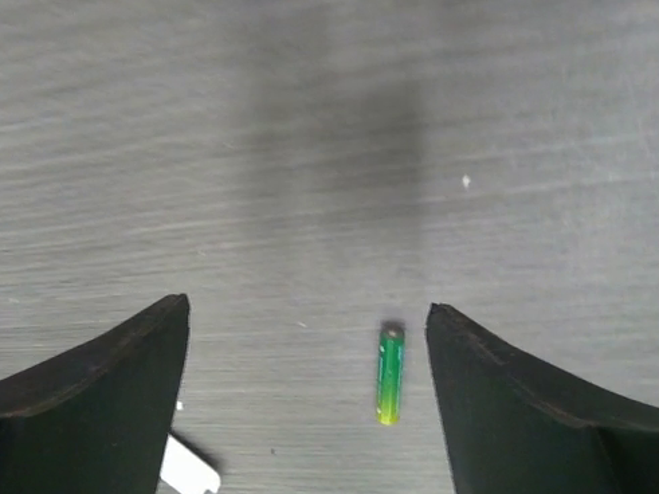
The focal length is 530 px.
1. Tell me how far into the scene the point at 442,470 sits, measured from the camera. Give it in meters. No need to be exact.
0.24m
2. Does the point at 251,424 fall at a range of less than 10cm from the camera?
No
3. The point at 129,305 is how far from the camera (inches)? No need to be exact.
9in
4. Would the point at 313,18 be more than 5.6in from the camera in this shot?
Yes
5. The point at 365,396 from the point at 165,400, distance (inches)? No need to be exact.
5in
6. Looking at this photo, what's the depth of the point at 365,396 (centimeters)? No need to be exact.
24cm
